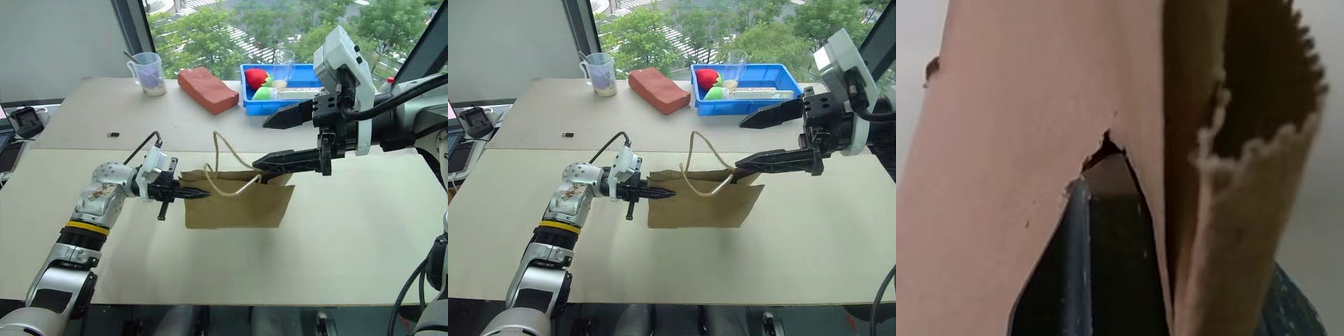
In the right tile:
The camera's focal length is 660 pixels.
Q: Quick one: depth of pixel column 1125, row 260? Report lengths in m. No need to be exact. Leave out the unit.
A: 0.07
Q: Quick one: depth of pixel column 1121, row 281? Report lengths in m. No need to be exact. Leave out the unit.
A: 0.07
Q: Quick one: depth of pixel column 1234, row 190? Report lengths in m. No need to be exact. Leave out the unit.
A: 0.06
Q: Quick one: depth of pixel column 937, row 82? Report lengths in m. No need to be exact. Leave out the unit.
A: 0.28
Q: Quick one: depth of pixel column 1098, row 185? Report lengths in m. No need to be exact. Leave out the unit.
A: 0.08
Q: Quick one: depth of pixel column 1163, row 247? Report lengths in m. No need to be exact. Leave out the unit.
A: 0.07
